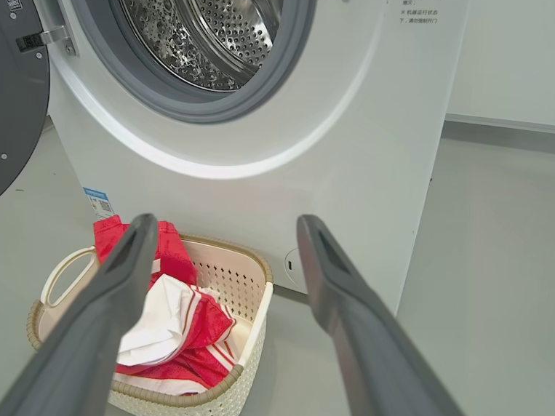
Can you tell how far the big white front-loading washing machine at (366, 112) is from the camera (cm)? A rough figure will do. 40 cm
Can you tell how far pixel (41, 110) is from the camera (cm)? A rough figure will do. 49 cm
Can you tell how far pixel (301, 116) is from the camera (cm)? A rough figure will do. 45 cm
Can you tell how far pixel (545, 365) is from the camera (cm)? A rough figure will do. 55 cm
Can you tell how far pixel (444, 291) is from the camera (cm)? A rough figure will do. 67 cm
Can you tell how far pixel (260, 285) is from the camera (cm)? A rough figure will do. 52 cm
